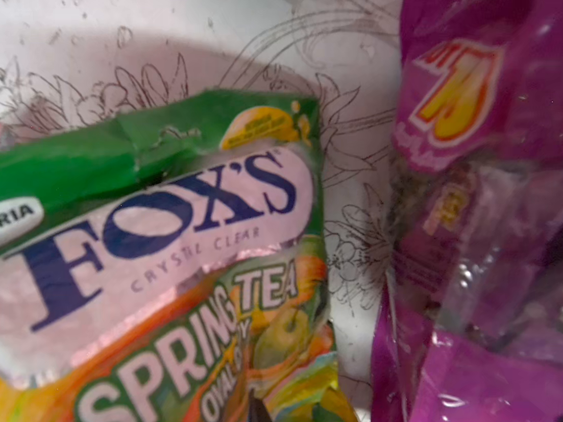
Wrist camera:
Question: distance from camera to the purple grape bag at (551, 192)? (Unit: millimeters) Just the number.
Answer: 92

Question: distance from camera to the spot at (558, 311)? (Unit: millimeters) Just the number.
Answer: 100

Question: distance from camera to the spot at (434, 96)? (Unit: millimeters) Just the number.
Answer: 101

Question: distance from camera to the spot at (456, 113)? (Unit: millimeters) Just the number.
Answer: 86

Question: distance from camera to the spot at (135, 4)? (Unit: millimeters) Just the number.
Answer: 114

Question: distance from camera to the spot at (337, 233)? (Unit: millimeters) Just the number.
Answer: 145

